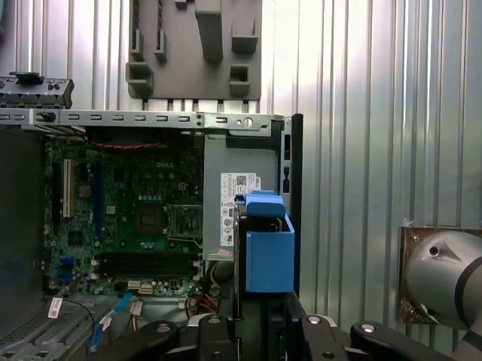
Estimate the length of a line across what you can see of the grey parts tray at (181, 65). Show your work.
Real size ≈ 19.9 cm
Edges: (130, 48), (260, 50)
Size in pixels = √((260 - 130)² + (50 - 48)²) = 130 px
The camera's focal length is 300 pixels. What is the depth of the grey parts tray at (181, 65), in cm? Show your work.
Distance from the camera = focal length · real size / size in pixels = 300 · 19.9 / 130 = 45.9 cm
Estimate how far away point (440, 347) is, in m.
0.490
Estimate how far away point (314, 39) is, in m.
0.481
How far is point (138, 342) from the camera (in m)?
0.095
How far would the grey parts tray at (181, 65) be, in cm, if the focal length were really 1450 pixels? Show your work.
Distance from the camera = focal length · real size / size in pixels = 1450 · 19.9 / 130 = 222.0 cm
